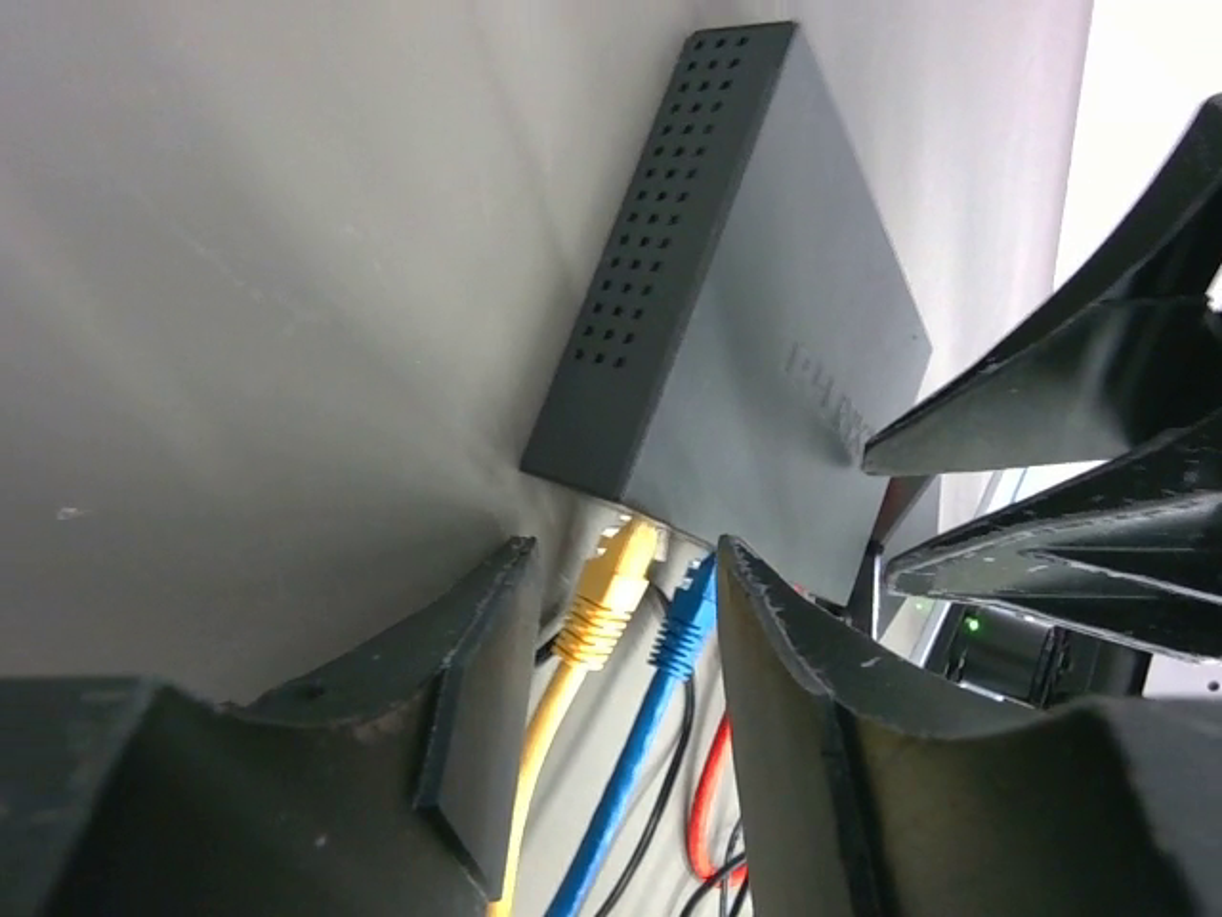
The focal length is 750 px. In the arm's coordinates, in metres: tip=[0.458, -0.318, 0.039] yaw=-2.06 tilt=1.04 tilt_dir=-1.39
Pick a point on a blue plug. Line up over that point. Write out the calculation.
Blue plug: at (684, 616)
Going straight down, the gripper lands at: (552, 532)
Offset right in the picture ≈ 0.038 m
Offset up in the picture ≈ -0.034 m
Picture right, in the arm's axes = (cos(yaw), sin(yaw)) = (cos(-2.06), sin(-2.06)) = (-0.470, -0.883)
Picture up, in the arm's axes = (-sin(yaw), cos(yaw)) = (0.883, -0.470)
Move = offset right × picture right + offset up × picture up = 0.038 × (-0.470, -0.883) + (-0.034) × (0.883, -0.470) = (-0.048, -0.018) m
Goal = tip + move = (0.458, -0.318) + (-0.048, -0.018) = (0.410, -0.336) m
Length of the move = √((-0.048)² + (-0.018)²) = 0.051 m
Lined up to begin with (within 0.02 m)? 0.051 ≥ 0.02, so no
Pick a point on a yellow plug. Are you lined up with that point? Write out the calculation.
Yellow plug: at (615, 579)
Going straight down, the gripper lands at: (552, 532)
Offset right in the picture ≈ 0.005 m
Offset up in the picture ≈ -0.010 m
Picture right, in the arm's axes = (cos(yaw), sin(yaw)) = (cos(-2.06), sin(-2.06)) = (-0.470, -0.883)
Picture up, in the arm's axes = (-sin(yaw), cos(yaw)) = (0.883, -0.470)
Move = offset right × picture right + offset up × picture up = 0.005 × (-0.470, -0.883) + (-0.010) × (0.883, -0.470) = (-0.011, 0.000) m
Goal = tip + move = (0.458, -0.318) + (-0.011, 0.000) = (0.447, -0.318) m
Length of the move = √((-0.011)² + 0.000²) = 0.011 m
Lined up (within 0.02 m)? 0.011 < 0.02, so yes
